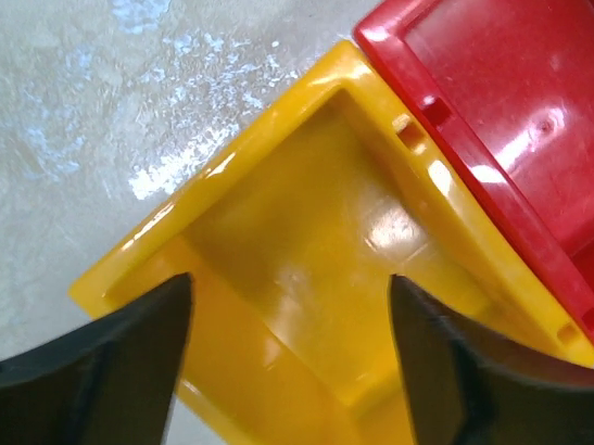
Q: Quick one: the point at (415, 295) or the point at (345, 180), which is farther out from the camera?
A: point at (345, 180)
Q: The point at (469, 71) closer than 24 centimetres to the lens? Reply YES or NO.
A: YES
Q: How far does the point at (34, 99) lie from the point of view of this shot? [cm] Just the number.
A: 20.0
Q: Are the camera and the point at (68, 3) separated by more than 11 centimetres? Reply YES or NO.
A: YES
